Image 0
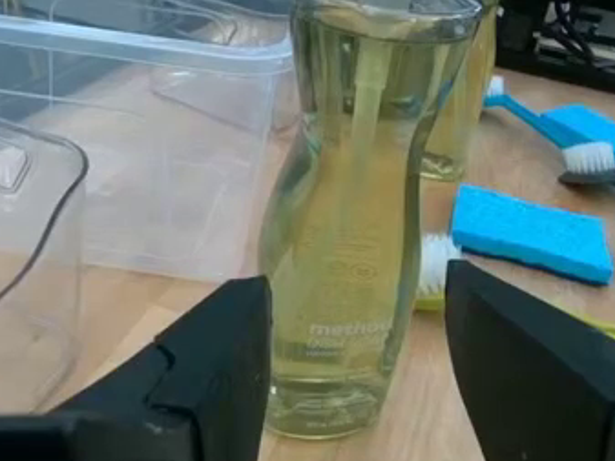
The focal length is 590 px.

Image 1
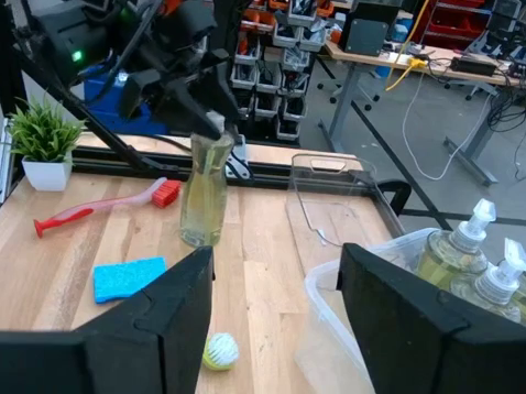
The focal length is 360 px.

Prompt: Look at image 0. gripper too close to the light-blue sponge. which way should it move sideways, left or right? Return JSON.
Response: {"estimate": "left"}

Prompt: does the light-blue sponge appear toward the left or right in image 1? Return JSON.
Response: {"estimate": "left"}

